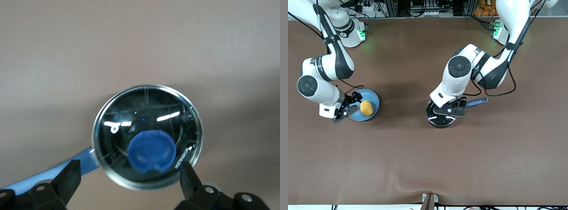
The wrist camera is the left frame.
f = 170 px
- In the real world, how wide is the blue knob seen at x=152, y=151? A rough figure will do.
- 60 millimetres
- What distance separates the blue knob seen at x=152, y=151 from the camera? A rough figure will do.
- 214 millimetres
